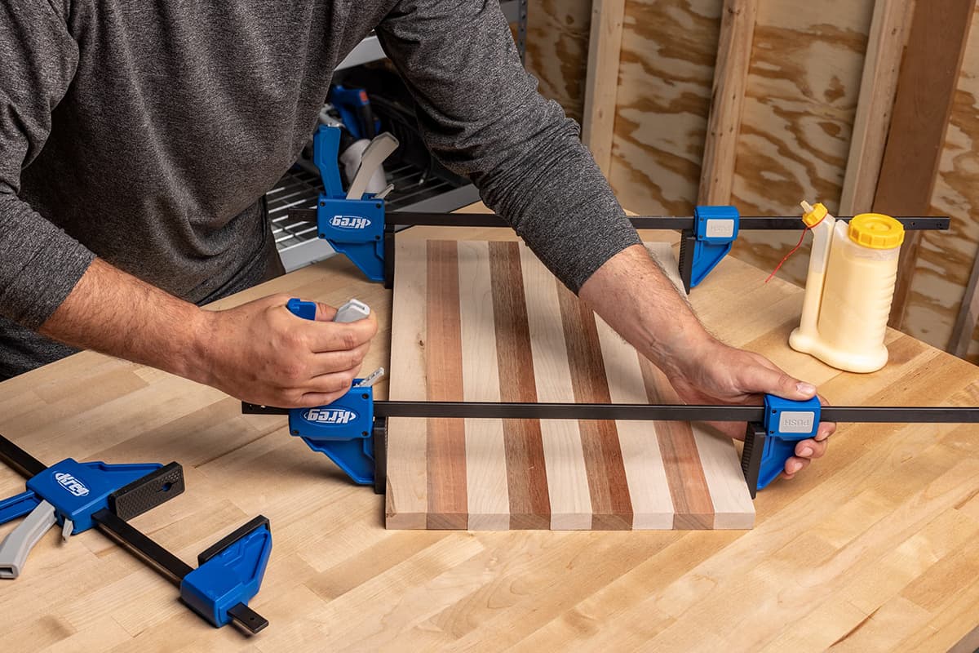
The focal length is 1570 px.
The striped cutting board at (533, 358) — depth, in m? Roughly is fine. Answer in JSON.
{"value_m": 1.61}
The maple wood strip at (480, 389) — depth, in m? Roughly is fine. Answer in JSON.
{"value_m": 1.55}
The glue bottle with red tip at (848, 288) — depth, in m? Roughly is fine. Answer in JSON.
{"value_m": 1.58}
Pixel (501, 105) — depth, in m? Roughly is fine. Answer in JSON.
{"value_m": 1.65}
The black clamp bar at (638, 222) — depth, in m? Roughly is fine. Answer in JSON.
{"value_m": 1.75}
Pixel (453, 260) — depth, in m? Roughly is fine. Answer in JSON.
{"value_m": 1.79}
